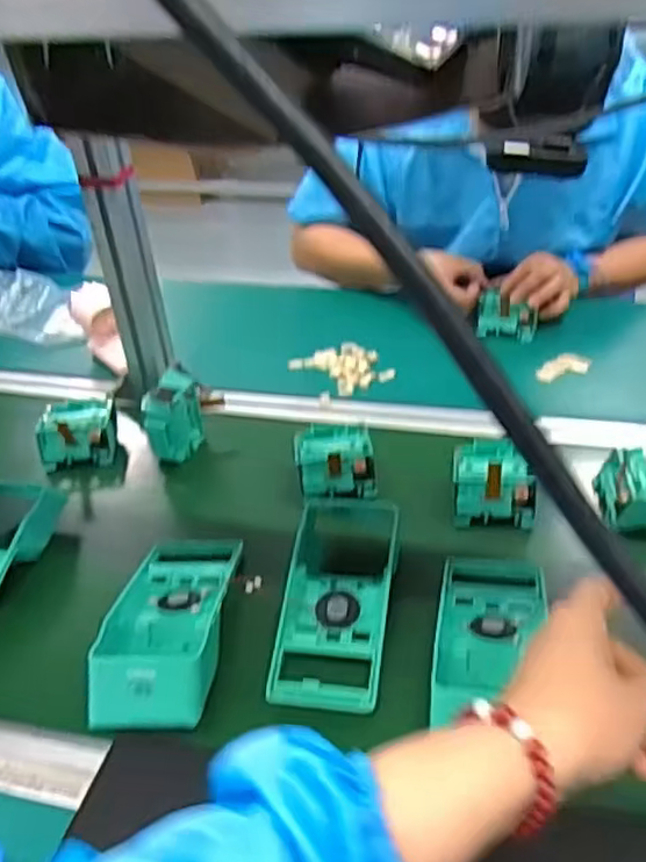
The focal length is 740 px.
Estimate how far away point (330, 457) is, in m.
0.71
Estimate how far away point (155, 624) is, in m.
0.55
